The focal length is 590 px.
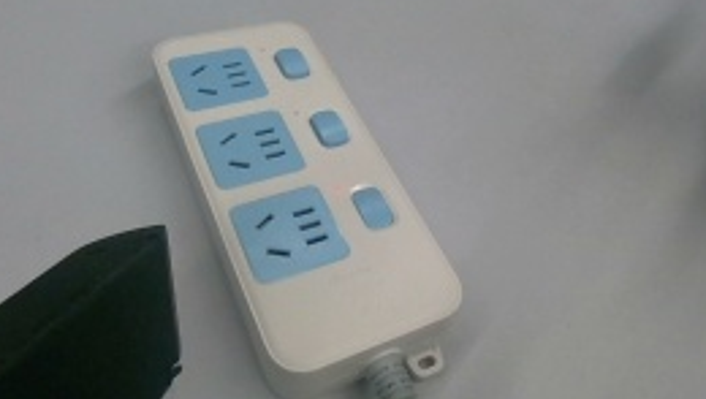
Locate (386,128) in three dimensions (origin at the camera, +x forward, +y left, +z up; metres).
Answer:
(0.288, -0.017, 0.034)

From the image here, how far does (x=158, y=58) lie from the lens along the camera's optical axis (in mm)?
261

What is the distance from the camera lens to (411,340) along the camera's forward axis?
0.20 m

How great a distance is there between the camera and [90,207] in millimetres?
244

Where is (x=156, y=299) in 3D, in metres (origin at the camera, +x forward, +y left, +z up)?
(0.083, 0.027, -0.014)

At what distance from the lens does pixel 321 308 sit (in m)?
0.19

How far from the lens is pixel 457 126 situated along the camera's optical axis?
0.29 meters

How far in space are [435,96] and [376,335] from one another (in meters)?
0.16

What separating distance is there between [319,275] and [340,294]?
1.0cm

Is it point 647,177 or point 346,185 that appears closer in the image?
point 346,185

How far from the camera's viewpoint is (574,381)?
0.711ft

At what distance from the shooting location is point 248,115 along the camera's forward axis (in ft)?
0.80

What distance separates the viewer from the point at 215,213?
0.706 feet

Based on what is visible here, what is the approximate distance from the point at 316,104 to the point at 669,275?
0.568 feet

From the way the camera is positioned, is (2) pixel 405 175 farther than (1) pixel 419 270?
Yes

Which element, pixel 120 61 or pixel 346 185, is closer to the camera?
pixel 346 185

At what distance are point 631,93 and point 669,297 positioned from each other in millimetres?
133

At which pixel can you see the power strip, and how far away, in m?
(300,199), 0.220 m
